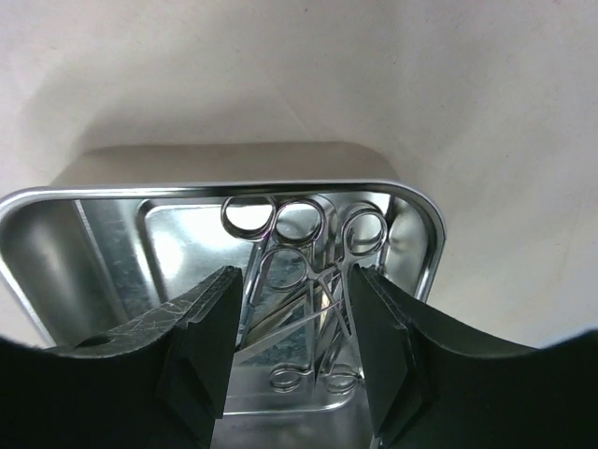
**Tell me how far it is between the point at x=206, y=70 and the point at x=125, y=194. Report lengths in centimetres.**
Around 5.3 centimetres.

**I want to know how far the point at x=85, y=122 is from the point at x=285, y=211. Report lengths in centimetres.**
I get 8.7 centimetres.

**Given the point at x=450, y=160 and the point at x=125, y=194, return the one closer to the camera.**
Going with the point at x=125, y=194.

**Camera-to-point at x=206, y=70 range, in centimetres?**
12.9 centimetres from the camera.

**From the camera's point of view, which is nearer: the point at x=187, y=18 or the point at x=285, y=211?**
Should be the point at x=187, y=18.

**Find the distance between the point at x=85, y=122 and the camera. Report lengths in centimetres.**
That's 13.8 centimetres.

